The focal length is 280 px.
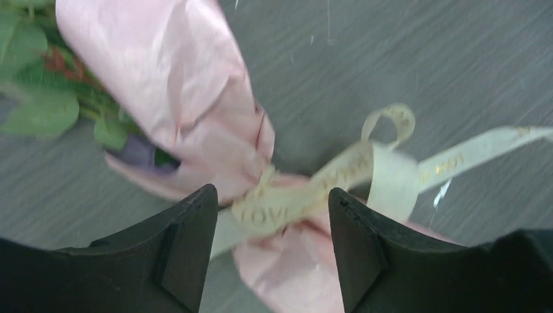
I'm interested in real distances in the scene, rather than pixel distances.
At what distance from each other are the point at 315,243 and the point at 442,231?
131 millimetres

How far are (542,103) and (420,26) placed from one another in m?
0.144

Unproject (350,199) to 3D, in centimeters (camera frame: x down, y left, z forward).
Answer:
(1.7, -3.2, 12.1)

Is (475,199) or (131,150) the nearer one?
(131,150)

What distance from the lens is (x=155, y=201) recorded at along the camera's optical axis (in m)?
0.214

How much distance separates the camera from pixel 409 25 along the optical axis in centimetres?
25.8

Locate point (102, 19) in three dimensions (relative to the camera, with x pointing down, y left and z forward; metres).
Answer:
(-0.075, 0.093, 0.149)

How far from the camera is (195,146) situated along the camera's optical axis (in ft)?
0.559

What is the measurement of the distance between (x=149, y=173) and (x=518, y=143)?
32.2 cm

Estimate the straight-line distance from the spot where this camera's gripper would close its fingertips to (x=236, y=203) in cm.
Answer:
4.1

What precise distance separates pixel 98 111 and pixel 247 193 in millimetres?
108

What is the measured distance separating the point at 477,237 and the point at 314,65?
21.1 centimetres

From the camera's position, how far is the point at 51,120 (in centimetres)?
17.5

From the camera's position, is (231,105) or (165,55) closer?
(165,55)

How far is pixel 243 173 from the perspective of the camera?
0.185 meters

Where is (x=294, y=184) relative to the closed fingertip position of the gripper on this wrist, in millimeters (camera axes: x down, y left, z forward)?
(0, -15, 40)

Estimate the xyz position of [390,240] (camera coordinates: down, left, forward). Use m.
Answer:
(0.022, -0.030, 0.075)

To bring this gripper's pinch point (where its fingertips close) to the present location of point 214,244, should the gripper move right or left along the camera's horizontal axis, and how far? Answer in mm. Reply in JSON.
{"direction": "left", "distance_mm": 37}

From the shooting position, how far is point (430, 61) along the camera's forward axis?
0.258 metres

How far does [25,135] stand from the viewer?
0.673ft

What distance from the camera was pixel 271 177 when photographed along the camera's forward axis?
7.58 inches

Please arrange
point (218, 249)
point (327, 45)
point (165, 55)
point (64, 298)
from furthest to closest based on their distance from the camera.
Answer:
point (327, 45), point (218, 249), point (165, 55), point (64, 298)

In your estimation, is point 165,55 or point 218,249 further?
point 218,249

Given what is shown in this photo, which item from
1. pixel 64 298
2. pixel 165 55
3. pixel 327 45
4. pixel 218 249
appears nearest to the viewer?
pixel 64 298

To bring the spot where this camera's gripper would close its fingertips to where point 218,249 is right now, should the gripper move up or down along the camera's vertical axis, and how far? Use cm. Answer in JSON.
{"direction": "down", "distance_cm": 4.1}

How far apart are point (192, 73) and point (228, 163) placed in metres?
0.059

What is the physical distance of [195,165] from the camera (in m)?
0.174
